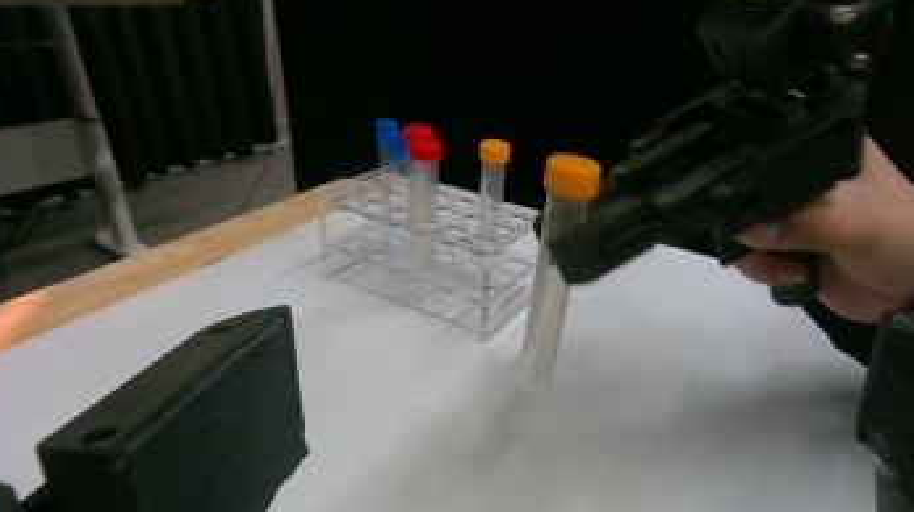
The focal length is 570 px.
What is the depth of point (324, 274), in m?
0.470
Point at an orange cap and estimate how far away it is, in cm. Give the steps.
Location: (573, 171)
Opposite edges: (545, 170), (596, 181)
Apparent size = sqrt((596 - 545)**2 + (181 - 170)**2) = 52 px
True size ~ 2.0 cm
Depth = focal length * true size / apparent size = 570 * 2.0 / 52 = 21.9 cm
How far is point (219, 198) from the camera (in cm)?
210.6
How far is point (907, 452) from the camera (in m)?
0.078
